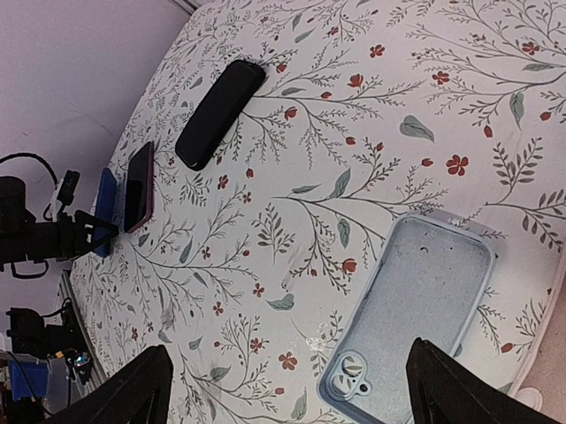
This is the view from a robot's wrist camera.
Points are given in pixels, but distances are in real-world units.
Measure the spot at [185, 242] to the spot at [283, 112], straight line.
18 centimetres

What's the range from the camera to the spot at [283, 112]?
30 centimetres

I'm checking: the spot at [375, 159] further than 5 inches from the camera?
Yes

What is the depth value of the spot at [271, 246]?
27 centimetres

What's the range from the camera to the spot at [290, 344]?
23 centimetres

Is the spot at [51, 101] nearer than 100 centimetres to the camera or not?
Yes

